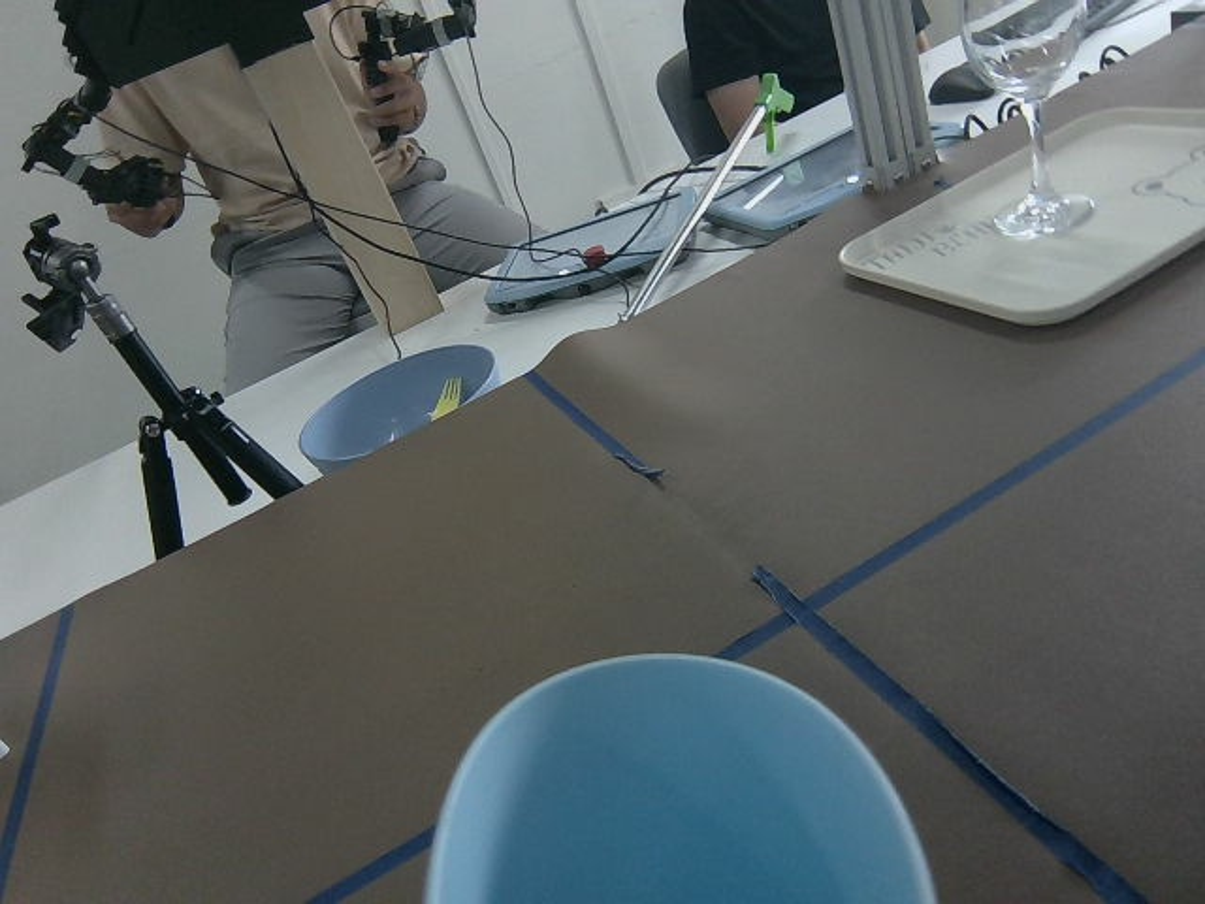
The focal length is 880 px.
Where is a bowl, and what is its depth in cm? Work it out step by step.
Position in the image: (386, 403)
Edges: (302, 447), (491, 353)
Size in the image = √((491 - 302)² + (447 - 353)²) = 211 px
Real size ≈ 19.3 cm
Distance = focal length · real size / size in the image = 880 · 19.3 / 211 = 80.5 cm
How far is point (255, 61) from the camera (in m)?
1.096
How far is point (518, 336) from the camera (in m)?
1.098
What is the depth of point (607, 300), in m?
1.098
